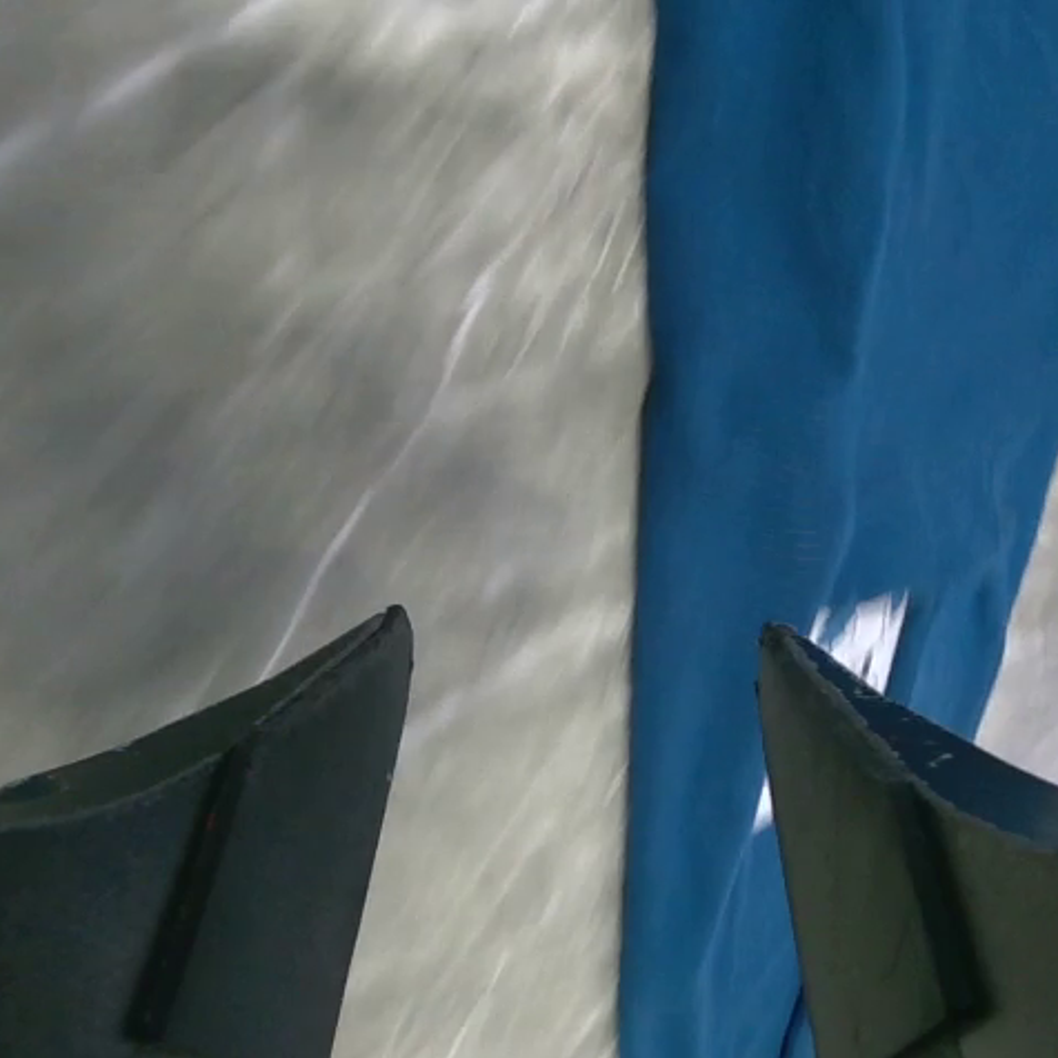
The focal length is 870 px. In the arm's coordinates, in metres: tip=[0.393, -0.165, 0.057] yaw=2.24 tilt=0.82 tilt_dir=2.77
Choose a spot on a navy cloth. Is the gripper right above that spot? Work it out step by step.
Navy cloth: at (914, 194)
Where the gripper would land: (441, 542)
Gap right in the picture ≈ 0.133 m
Gap up in the picture ≈ 0.058 m
Picture right, in the arm's axes = (cos(yaw), sin(yaw)) = (cos(2.24), sin(2.24)) = (-0.620, 0.784)
Picture up, in the arm's axes = (-sin(yaw), cos(yaw)) = (-0.784, -0.620)
Move = gap right × picture right + gap up × picture up = 0.133 × (-0.620, 0.784) + 0.058 × (-0.784, -0.620) = (-0.128, 0.068) m
Goal = tip + move = (0.393, -0.165) + (-0.128, 0.068) = (0.265, -0.097) m
Distance to move = √((-0.128)² + 0.068²) = 0.145 m
Lined up (within 0.02 m)? 0.145 ≥ 0.02, so no
